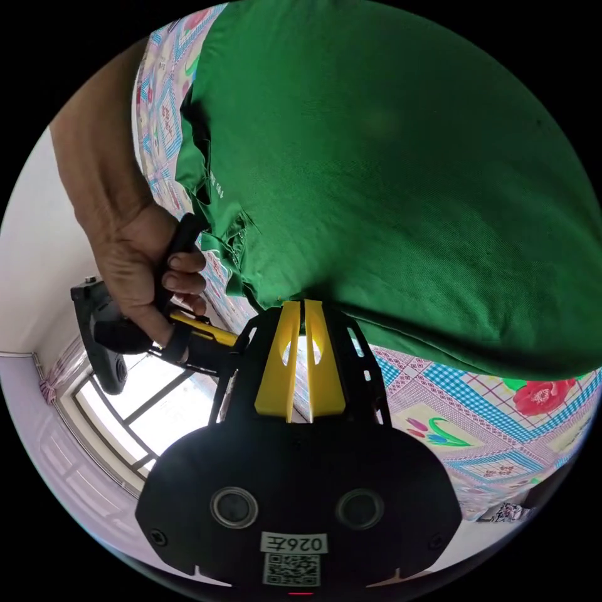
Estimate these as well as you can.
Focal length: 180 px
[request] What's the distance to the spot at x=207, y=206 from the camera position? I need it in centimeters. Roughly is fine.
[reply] It's about 27 cm away.
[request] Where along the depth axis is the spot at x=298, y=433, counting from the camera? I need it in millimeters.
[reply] Roughly 49 mm from the viewpoint.
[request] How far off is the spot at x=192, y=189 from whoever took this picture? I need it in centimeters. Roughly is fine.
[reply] It's about 25 cm away.
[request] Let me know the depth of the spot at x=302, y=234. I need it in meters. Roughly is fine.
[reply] Close to 0.16 m.
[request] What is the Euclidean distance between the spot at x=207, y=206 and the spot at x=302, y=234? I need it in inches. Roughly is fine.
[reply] About 9 in.
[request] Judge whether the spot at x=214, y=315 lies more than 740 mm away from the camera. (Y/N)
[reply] Y.
